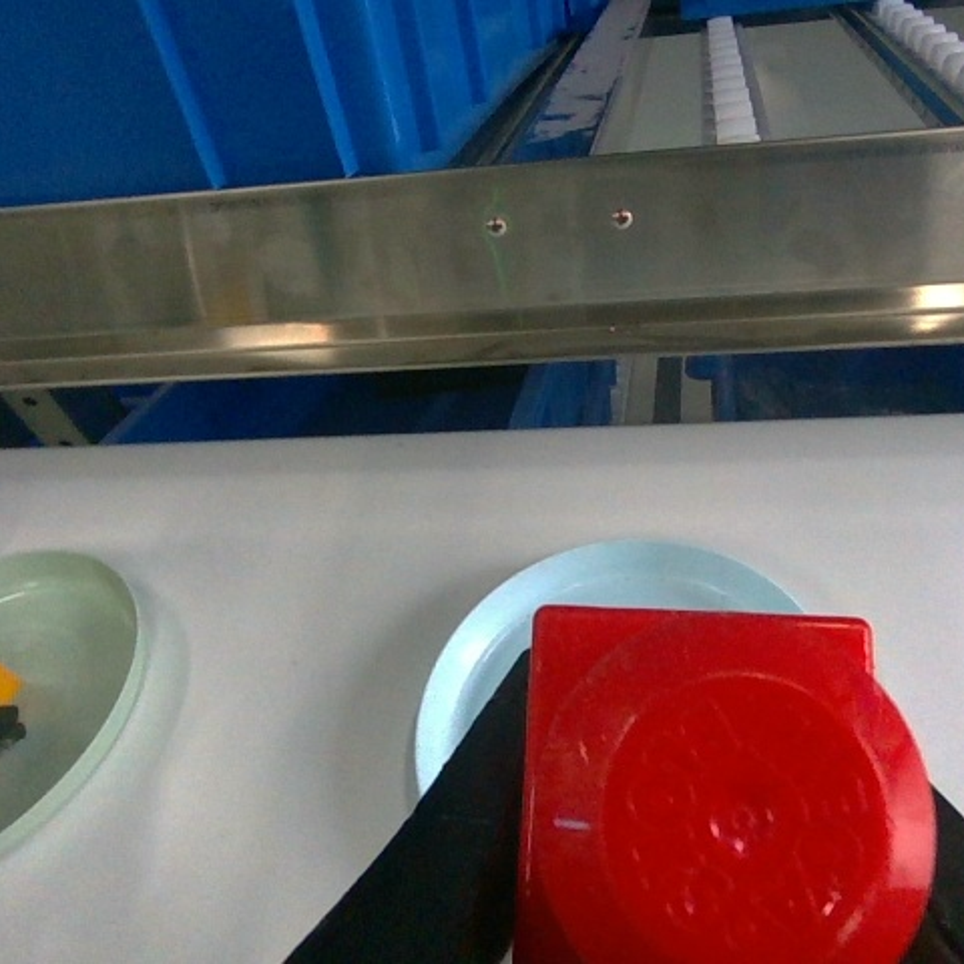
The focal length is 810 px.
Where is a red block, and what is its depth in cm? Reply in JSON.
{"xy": [730, 802], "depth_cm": 6.1}
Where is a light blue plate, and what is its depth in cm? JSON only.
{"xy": [605, 573], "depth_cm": 40.4}
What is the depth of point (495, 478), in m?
0.47
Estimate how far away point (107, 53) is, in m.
0.33
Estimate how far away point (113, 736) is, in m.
0.37
